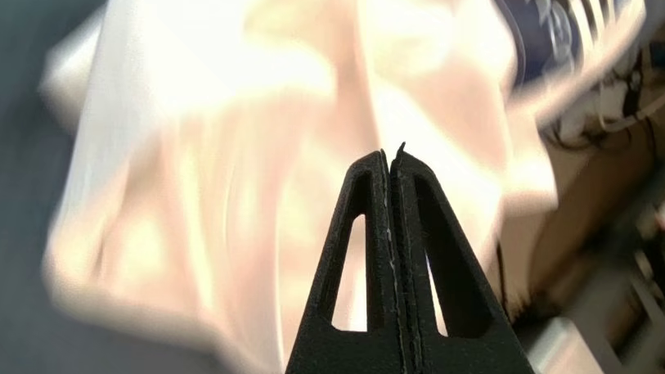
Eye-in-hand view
<question>Let me know whether the spot at pixel 67,78 is farther from the camera than 30 cm.</question>
<answer>no</answer>
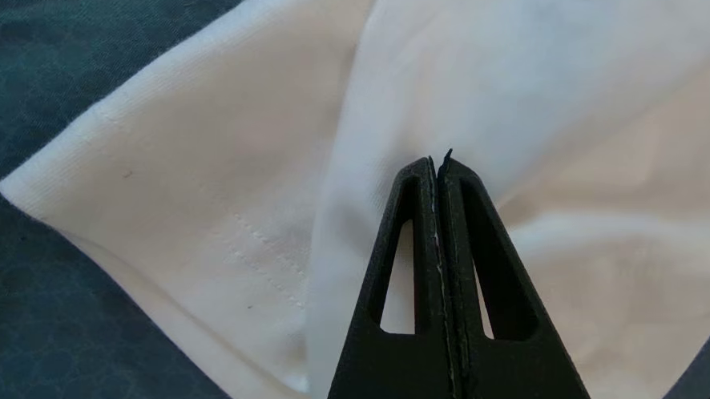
<question>Let me know whether the spot at pixel 381,87 is farther from the camera than 6.4 cm.</question>
<answer>yes</answer>
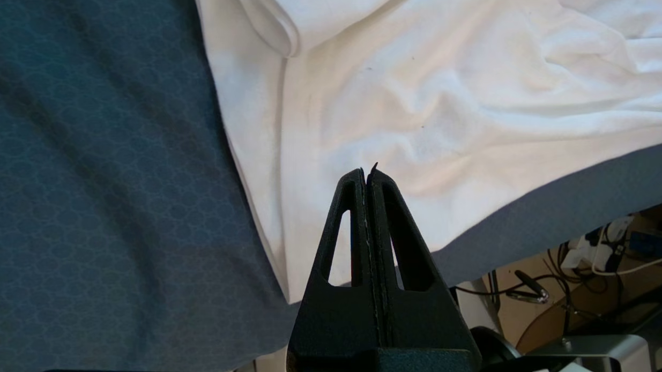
<question>Let me know whether the spot at pixel 257,150 is farther from the camera than 20 cm.</question>
<answer>no</answer>
